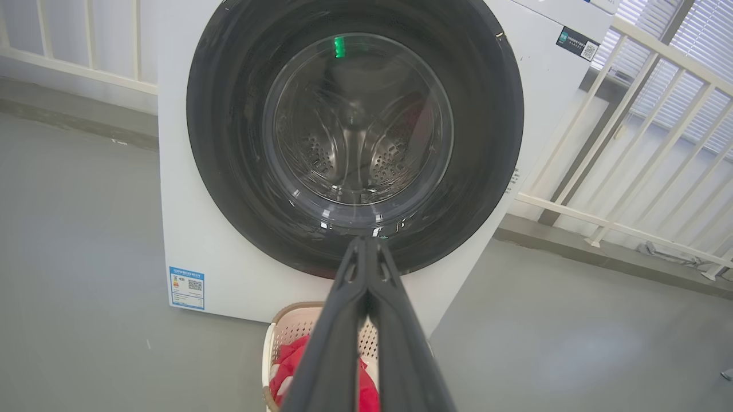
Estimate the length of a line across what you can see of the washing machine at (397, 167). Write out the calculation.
Physical span ≈ 60.9 cm
Edge pixels: (160, 167), (532, 167)
Span in pixels = 532 - 160 = 372 px
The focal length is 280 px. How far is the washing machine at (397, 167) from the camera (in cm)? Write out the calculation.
Depth = focal length * physical span / span in pixels = 280 * 60.9 / 372 = 45.8 cm
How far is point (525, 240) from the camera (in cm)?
141.3
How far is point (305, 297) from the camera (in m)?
0.576
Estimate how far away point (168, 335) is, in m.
0.541
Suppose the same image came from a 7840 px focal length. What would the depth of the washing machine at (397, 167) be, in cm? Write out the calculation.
Depth = focal length * physical span / span in pixels = 7840 * 60.9 / 372 = 1283.5 cm
